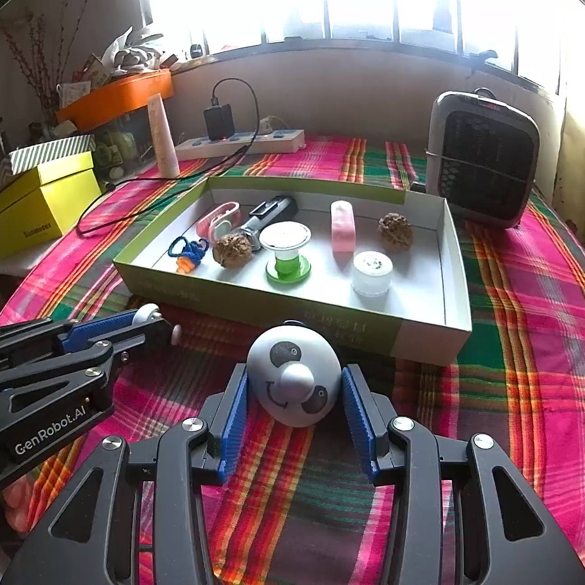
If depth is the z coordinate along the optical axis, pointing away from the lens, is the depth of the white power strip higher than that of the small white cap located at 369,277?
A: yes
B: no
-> A
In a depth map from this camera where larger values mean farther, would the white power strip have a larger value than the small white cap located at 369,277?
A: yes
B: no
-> A
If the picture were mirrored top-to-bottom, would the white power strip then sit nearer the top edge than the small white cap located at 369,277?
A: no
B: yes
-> A
